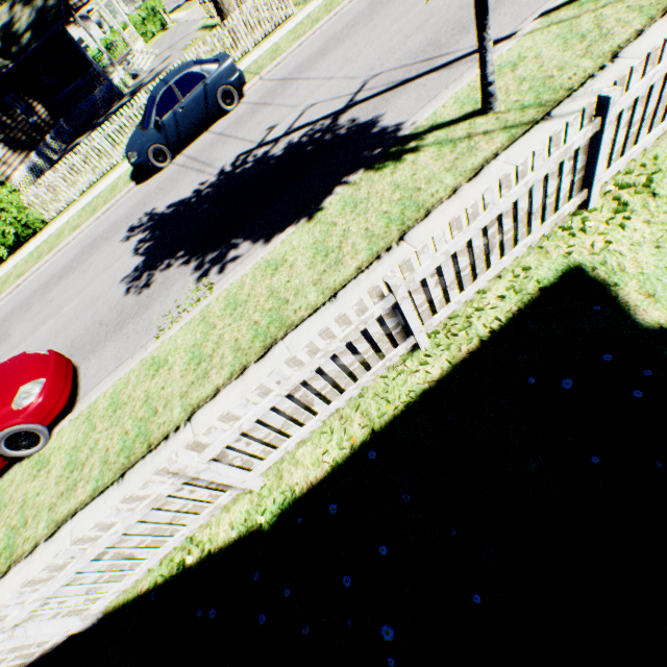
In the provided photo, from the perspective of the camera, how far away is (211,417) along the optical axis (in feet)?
15.3

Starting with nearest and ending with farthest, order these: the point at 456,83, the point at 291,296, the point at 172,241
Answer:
the point at 291,296
the point at 456,83
the point at 172,241

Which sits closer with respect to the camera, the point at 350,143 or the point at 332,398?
the point at 332,398

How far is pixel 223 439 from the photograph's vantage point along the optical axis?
309cm

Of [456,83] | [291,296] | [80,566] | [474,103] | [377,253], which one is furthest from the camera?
[456,83]

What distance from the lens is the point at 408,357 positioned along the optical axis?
3895 millimetres

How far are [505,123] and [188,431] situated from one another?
6.55 metres

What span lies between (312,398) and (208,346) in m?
2.72

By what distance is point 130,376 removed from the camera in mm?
5980

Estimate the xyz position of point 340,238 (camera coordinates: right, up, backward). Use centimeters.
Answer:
(11, 154, -540)

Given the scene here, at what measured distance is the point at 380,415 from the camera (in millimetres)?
3674

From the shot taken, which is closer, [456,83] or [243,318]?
[243,318]

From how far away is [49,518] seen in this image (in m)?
5.04

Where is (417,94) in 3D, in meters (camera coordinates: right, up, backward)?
(1.72, 4.89, -6.82)

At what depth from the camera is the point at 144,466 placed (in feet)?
15.6

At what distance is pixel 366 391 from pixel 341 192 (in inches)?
153

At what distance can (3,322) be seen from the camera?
10.8 m

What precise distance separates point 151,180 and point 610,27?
12.4 metres

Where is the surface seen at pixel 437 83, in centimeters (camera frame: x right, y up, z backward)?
(208, 502, -670)

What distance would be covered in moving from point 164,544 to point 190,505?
2.22 feet

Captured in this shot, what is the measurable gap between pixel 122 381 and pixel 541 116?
8.00 metres

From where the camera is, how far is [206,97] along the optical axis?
10.9 m
